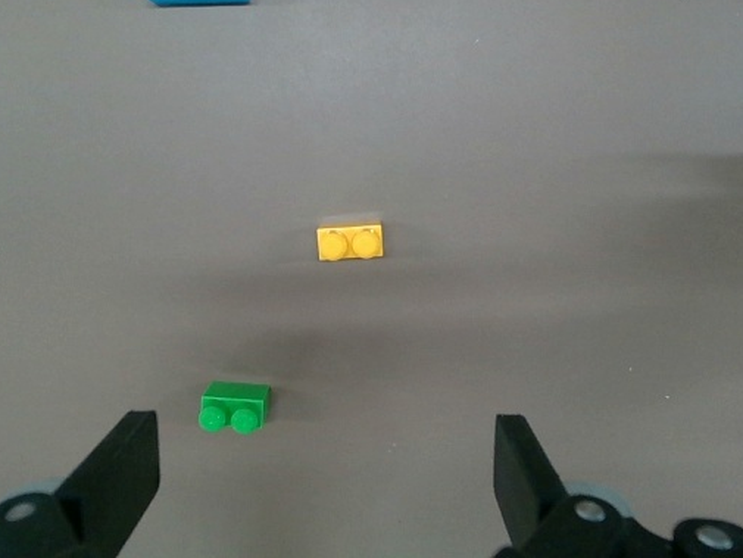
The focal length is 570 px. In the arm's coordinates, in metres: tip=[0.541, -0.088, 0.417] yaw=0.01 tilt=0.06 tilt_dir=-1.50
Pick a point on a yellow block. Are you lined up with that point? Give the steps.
Yellow block: at (358, 240)
Going straight down, the gripper lands at: (353, 209)
Offset right in the picture ≈ 0.005 m
Offset up in the picture ≈ -0.022 m
Picture right, in the arm's axes = (cos(yaw), sin(yaw)) = (cos(0.01), sin(0.01)) = (1.000, 0.010)
Picture up, in the arm's axes = (-sin(yaw), cos(yaw)) = (-0.010, 1.000)
Move = offset right × picture right + offset up × picture up = 0.005 × (1.000, 0.010) + (-0.022) × (-0.010, 1.000) = (0.005, -0.022) m
Target = tip + move = (0.541, -0.088) + (0.005, -0.022) = (0.546, -0.110) m
Length of the move = √(0.005² + (-0.022)²) = 0.023 m
Lined up (within 0.02 m)? 0.023 ≥ 0.02, so no
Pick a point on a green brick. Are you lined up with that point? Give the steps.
Green brick: at (234, 404)
Going straight down, the gripper lands at: (353, 209)
Offset right in the picture ≈ -0.121 m
Offset up in the picture ≈ -0.185 m
Picture right, in the arm's axes = (cos(yaw), sin(yaw)) = (cos(0.01), sin(0.01)) = (1.000, 0.010)
Picture up, in the arm's axes = (-sin(yaw), cos(yaw)) = (-0.010, 1.000)
Move = offset right × picture right + offset up × picture up = -0.121 × (1.000, 0.010) + (-0.185) × (-0.010, 1.000) = (-0.119, -0.186) m
Target = tip + move = (0.541, -0.088) + (-0.119, -0.186) = (0.422, -0.274) m
Length of the move = √((-0.119)² + (-0.186)²) = 0.221 m
Lined up (within 0.02 m)? 0.221 ≥ 0.02, so no
